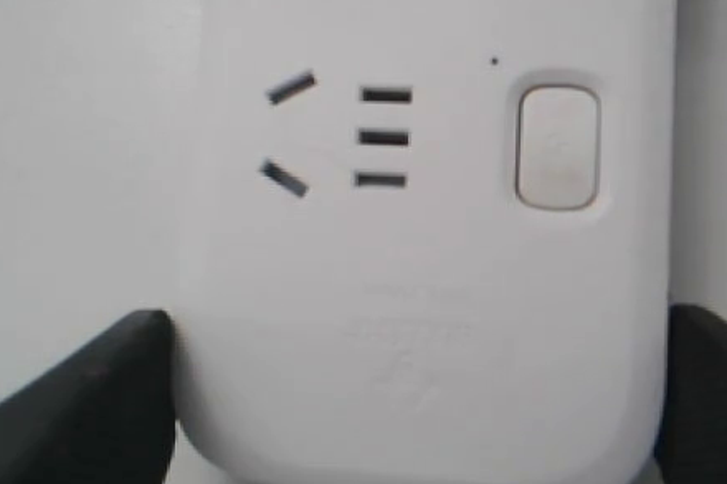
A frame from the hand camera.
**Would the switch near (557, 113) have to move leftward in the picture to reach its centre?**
Yes.

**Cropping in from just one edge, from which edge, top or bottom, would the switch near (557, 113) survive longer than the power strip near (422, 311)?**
Bottom.

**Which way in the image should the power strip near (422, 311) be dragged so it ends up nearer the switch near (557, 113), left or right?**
Right.

